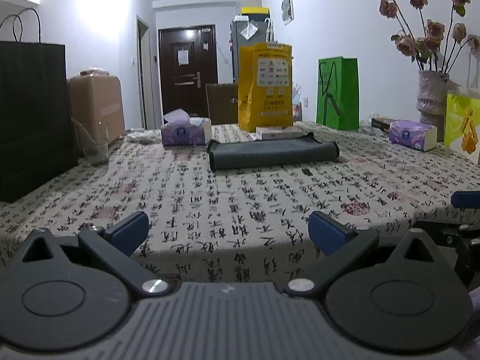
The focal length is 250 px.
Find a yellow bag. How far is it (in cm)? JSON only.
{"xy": [264, 67], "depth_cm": 78.6}
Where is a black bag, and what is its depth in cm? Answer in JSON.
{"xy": [21, 126], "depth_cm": 38.2}
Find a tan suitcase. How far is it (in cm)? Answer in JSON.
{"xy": [95, 98], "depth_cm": 62.1}
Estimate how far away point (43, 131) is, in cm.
45.0
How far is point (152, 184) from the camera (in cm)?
45.7
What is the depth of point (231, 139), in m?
0.77
